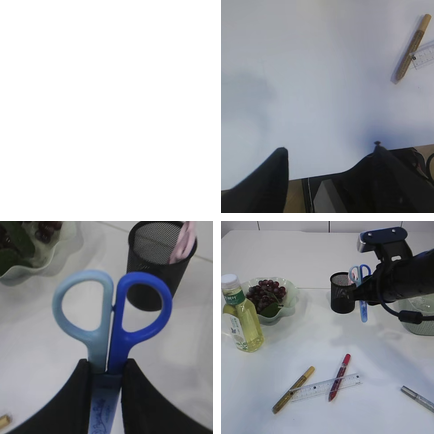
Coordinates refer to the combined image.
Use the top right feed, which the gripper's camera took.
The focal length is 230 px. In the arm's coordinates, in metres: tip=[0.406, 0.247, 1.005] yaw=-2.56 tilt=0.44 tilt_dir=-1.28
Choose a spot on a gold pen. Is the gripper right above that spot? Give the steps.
Gold pen: at (413, 46)
Going straight down, the gripper lands at: (307, 131)
Error right in the image ≈ 0.175 m
Error up in the image ≈ 0.141 m
Image right, in the arm's axes = (cos(yaw), sin(yaw)) = (cos(-2.56), sin(-2.56)) = (-0.836, -0.549)
Image up, in the arm's axes = (-sin(yaw), cos(yaw)) = (0.549, -0.836)
Move = error right × image right + error up × image up = 0.175 × (-0.836, -0.549) + 0.141 × (0.549, -0.836) = (-0.069, -0.214) m
Goal = tip + move = (0.406, 0.247) + (-0.069, -0.214) = (0.337, 0.033) m
Distance to move = √((-0.069)² + (-0.214)²) = 0.225 m
Lined up (within 0.02 m)? 0.225 ≥ 0.02, so no
